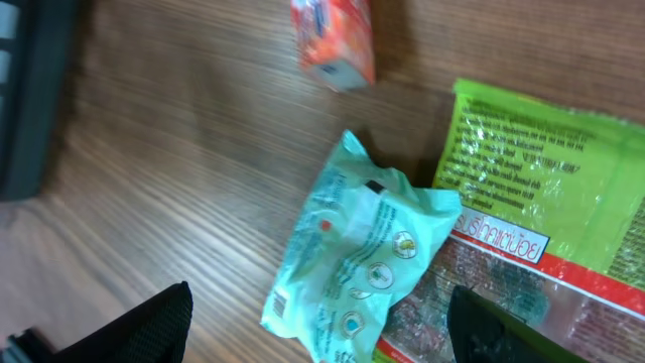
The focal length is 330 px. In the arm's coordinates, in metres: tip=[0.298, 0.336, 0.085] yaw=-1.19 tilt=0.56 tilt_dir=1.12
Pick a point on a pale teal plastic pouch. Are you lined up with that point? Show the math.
Pale teal plastic pouch: pixel (375, 223)
Going straight down, the gripper lands at: (371, 252)
Error right in the image ≈ 0.001 m
Error up in the image ≈ 0.014 m
Image right, in the arm's axes = (cos(yaw), sin(yaw)) = (cos(-1.19), sin(-1.19)) = (0.372, -0.928)
Image up, in the arm's axes = (-sin(yaw), cos(yaw)) = (0.928, 0.372)
Move = error right × image right + error up × image up = 0.001 × (0.372, -0.928) + 0.014 × (0.928, 0.372) = (0.013, 0.004) m
New position = tip + move = (0.298, 0.336) + (0.013, 0.004) = (0.311, 0.340) m
Distance to move = √(0.013² + 0.004²) = 0.014 m
Lined up (within 0.02 m)? 0.014 < 0.02, so yes
